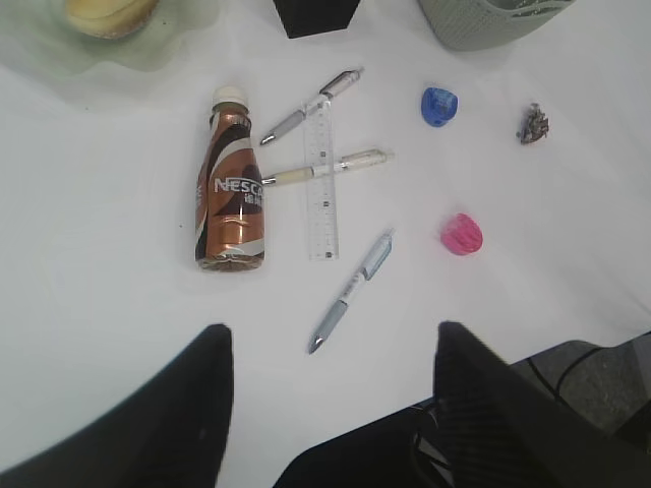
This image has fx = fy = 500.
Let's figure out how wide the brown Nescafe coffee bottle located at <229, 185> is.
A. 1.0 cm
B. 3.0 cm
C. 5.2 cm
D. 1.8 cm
C
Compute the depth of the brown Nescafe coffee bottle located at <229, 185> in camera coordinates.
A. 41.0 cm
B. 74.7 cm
A
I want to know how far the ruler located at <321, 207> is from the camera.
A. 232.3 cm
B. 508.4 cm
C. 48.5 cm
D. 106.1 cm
C
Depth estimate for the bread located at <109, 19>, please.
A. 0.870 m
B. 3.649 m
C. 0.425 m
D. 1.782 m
C
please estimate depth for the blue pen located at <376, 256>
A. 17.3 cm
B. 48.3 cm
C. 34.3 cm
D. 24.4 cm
B
